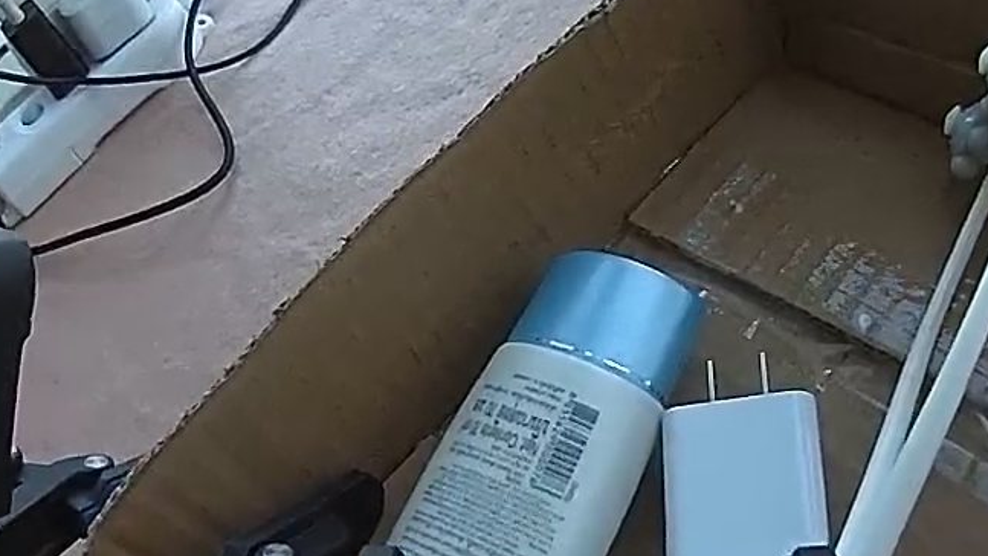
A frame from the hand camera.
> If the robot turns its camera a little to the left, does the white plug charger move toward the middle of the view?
no
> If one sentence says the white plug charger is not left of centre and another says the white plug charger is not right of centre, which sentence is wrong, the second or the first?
the second
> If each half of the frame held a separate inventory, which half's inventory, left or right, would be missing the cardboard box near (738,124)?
left
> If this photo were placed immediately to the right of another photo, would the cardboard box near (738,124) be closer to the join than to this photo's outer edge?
no
